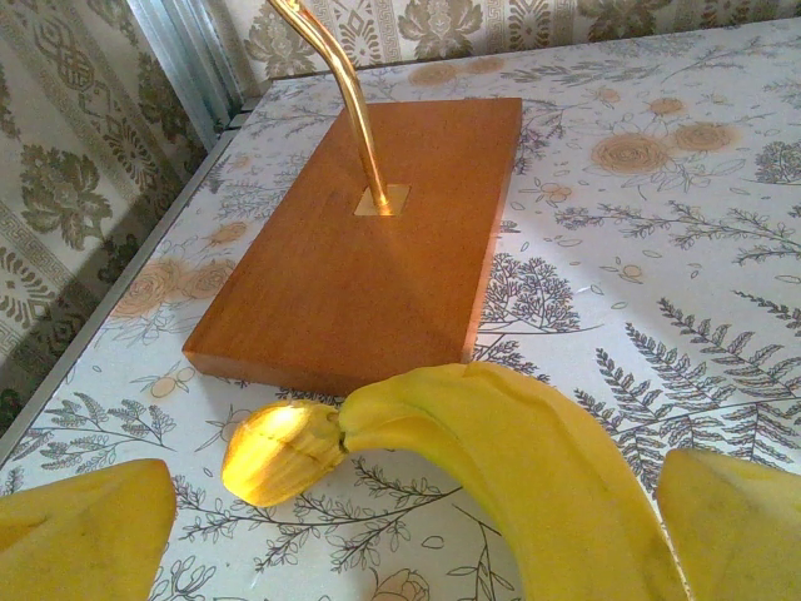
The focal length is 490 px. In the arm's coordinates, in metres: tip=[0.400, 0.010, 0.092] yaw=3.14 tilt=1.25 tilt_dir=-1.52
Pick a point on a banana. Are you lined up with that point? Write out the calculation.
Banana: at (501, 457)
Where the gripper would land if lowered straight down: (454, 588)
Offset right in the image ~ 0.017 m
Offset up in the image ~ 0.011 m
Image right, in the arm's axes = (cos(yaw), sin(yaw)) = (cos(3.14), sin(3.14)) = (-1.000, 0.002)
Image up, in the arm's axes = (-sin(yaw), cos(yaw)) = (-0.002, -1.000)
Move = offset right * image right + offset up * image up = 0.017 * (-1.000, 0.002) + 0.011 * (-0.002, -1.000) = (-0.017, -0.011) m
Goal = tip + move = (0.400, 0.010) + (-0.017, -0.011) = (0.383, -0.001) m
Length of the move = sqrt((-0.017)**2 + (-0.011)**2) = 0.02025 m
Lined up (within 0.02 m)? 0.02025 >= 0.02, so no
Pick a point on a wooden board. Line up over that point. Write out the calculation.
Wooden board: at (364, 238)
Where the gripper would land if lowered straight down: (454, 588)
Offset right in the image ~ -0.030 m
Offset up in the image ~ 0.146 m
Image right, in the arm's axes = (cos(yaw), sin(yaw)) = (cos(3.14), sin(3.14)) = (-1.000, 0.002)
Image up, in the arm's axes = (-sin(yaw), cos(yaw)) = (-0.002, -1.000)
Move = offset right * image right + offset up * image up = -0.030 * (-1.000, 0.002) + 0.146 * (-0.002, -1.000) = (0.030, -0.146) m
Goal = tip + move = (0.400, 0.010) + (0.030, -0.146) = (0.430, -0.136) m
Length of the move = sqrt(0.030**2 + (-0.146)**2) = 0.149 m
Lined up before the move (within 0.02 m)? 0.149 >= 0.02, so no
